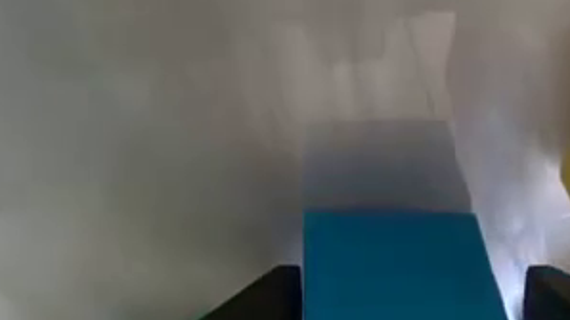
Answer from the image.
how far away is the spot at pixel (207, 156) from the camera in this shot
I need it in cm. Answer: 10.5
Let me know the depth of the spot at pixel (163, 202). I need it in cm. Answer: 11.2
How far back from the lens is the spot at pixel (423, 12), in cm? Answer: 8.9
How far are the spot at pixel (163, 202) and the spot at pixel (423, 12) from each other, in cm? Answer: 5.5
